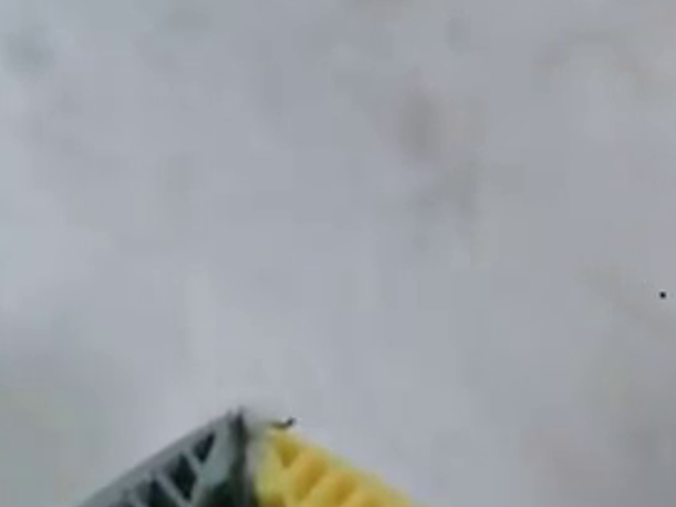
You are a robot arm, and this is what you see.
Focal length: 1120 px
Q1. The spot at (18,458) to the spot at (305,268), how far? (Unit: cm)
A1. That's roughly 5.5cm.

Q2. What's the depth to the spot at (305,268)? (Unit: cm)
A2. 17.7cm or so.

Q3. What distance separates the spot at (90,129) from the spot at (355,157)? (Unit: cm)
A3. Roughly 4.3cm in a straight line.

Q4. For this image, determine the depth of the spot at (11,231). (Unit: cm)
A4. Estimated at 18.1cm.

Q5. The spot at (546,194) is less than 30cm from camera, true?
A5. Yes.

